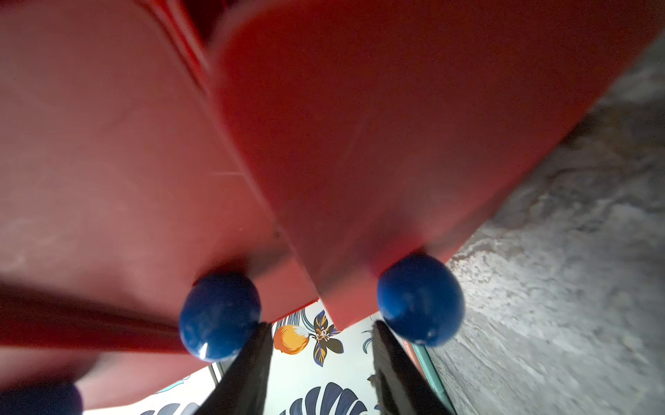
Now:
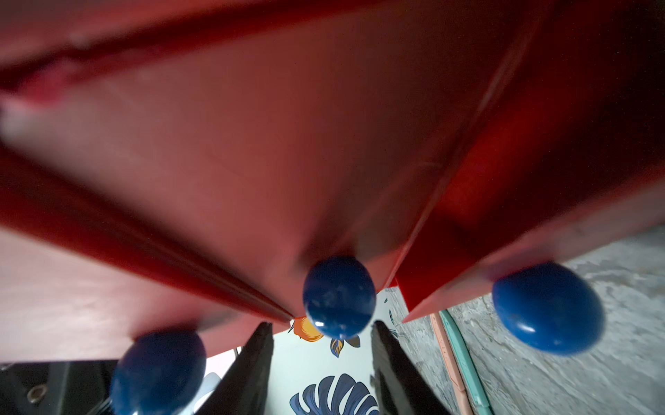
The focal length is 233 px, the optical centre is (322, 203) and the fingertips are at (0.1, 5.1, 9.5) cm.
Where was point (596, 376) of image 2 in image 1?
[496, 344]
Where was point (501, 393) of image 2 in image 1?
[448, 376]
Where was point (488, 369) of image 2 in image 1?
[436, 355]
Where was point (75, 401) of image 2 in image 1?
out of view
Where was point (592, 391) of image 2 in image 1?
[497, 360]
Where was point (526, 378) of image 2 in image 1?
[459, 357]
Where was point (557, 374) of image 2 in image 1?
[475, 348]
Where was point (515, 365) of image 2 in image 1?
[450, 346]
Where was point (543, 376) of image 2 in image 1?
[468, 353]
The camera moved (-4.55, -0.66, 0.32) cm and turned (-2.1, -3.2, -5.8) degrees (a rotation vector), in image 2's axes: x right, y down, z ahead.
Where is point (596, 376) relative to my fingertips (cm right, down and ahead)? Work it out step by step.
Match in image 1: (496, 344)
Lens distortion: small
Corrected for the turn = (496, 344) rotated by (2.1, 3.2, 5.8) degrees = (497, 356)
Disparity in x = 497 − 596 = -99 px
Pixels from centre = 497 − 322 = 175 px
Depth = (focal length × move right − pixels from centre × move ahead) ÷ disparity = (233 × (-4.55) − 175 × 0.32) ÷ (-99) = (-1060.15 − 56) ÷ (-99) = -1116.15 ÷ (-99) = 11.3 cm
Right of the camera ≈ 13.3 cm
Down from the camera ≈ 7.9 cm
Offset = (right, down, depth) − fingertips = (13.3, 7.9, 11.3) − (0.1, 5.1, 9.5) = (13.2, 2.8, 1.8) cm
Would closing now pinch that exact spot? no
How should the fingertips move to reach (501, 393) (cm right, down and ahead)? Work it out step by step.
Match in image 1: (448, 376)
Lens distortion: small
Corrected for the turn = (448, 376) rotated by (2.1, 3.2, 5.8) degrees = (444, 380)
Disparity in x = 444 − 501 = -57 px
Pixels from centre = 444 − 322 = 122 px
Depth = (focal length × move right − pixels from centre × move ahead) ÷ disparity = (233 × (-4.55) − 122 × 0.32) ÷ (-57) = (-1060.15 − 39.04) ÷ (-57) = -1099.19 ÷ (-57) = 19.3 cm
Right of the camera ≈ 14.9 cm
Down from the camera ≈ 14.8 cm
Offset = (right, down, depth) − fingertips = (14.9, 14.8, 19.3) − (0.1, 5.1, 9.5) = (14.8, 9.7, 9.8) cm
Would closing now pinch that exact spot? no
